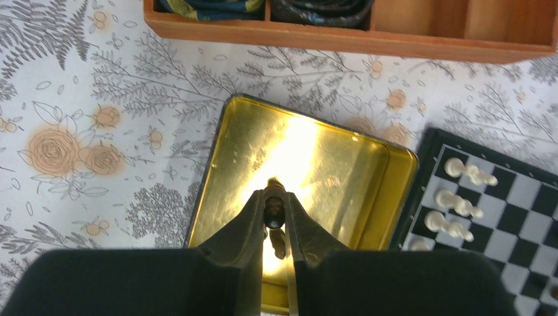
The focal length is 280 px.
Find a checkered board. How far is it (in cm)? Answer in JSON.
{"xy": [514, 232], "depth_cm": 30.6}
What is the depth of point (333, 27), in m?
0.215
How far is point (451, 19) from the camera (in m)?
0.248
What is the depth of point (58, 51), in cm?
23.7
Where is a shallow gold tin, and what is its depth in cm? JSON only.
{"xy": [345, 170], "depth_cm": 28.3}
